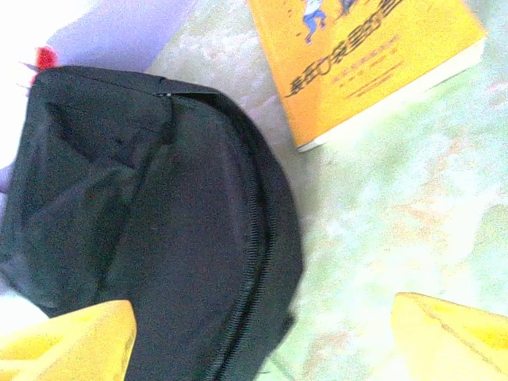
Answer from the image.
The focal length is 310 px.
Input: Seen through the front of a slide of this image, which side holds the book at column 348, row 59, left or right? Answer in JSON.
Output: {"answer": "right"}
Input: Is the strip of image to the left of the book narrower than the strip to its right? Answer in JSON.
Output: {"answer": "no"}
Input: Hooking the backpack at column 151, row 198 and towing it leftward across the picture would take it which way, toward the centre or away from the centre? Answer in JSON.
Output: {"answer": "away from the centre"}
